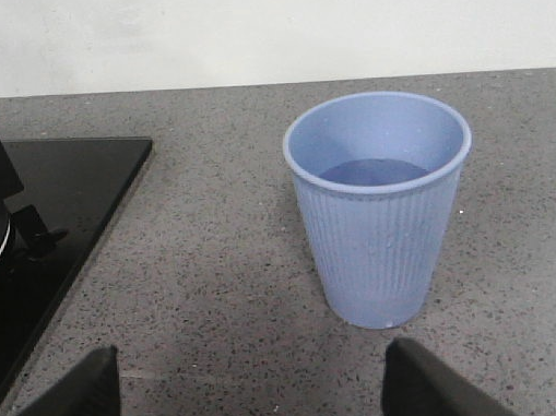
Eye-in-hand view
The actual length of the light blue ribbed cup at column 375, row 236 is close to 0.115 metres.
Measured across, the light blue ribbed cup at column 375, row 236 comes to 0.073 metres.
